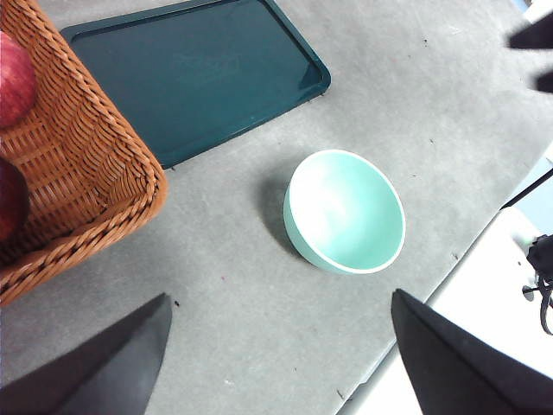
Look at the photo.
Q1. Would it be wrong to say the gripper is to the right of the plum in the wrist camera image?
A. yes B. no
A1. B

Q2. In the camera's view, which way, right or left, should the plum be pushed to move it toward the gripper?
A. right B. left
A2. A

